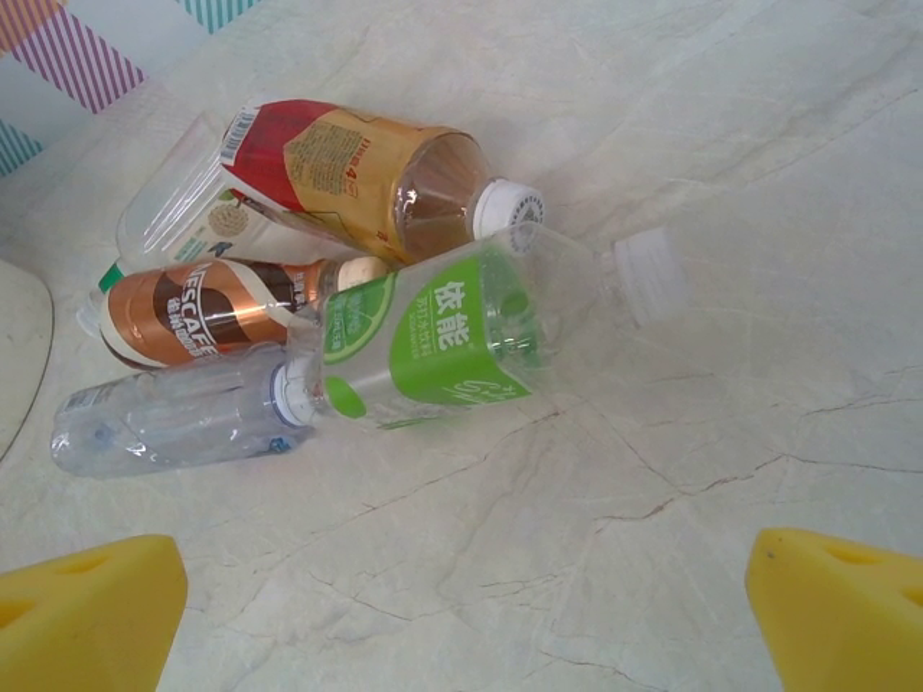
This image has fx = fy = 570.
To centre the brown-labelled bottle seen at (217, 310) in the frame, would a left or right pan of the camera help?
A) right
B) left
B) left
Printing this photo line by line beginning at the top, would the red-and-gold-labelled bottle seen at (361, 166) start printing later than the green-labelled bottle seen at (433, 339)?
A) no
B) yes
A) no
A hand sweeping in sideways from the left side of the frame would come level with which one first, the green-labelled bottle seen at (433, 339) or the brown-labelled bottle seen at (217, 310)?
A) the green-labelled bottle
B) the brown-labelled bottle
B) the brown-labelled bottle
